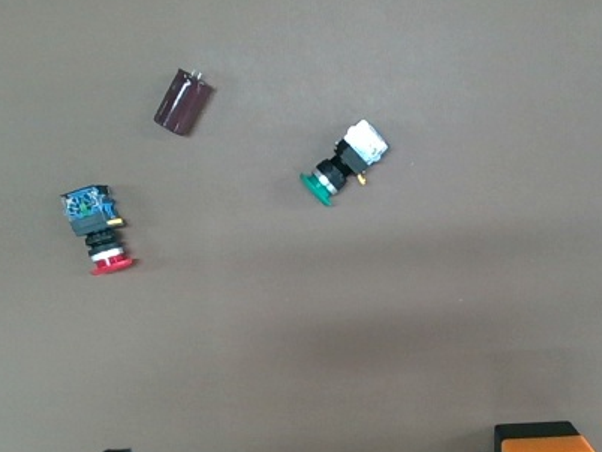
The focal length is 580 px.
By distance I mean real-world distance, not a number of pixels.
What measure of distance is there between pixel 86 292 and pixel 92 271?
0.102 ft

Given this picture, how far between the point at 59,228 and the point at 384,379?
34.2cm

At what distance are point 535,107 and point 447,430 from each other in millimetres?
318

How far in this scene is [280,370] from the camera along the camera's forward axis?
56.3 centimetres

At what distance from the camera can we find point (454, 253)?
0.530 meters

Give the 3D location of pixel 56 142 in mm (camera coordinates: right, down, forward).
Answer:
(-225, -76, 557)

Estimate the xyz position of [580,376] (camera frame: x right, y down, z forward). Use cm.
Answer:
(26.9, 14.5, 53.1)

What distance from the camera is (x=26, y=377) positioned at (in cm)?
59.3

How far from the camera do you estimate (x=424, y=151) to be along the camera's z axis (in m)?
0.521

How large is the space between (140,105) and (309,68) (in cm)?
15.8

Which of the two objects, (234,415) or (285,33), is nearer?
(285,33)

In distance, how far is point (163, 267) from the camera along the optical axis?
56.2 centimetres

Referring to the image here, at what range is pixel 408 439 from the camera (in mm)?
558

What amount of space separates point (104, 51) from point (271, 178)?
187 millimetres

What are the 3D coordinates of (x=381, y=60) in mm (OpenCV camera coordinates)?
(71, -146, 515)

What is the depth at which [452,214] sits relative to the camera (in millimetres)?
525

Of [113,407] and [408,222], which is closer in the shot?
[408,222]

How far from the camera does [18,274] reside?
22.79 inches

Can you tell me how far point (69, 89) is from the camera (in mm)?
549

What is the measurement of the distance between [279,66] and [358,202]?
0.140 metres

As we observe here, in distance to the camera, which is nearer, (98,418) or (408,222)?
(408,222)
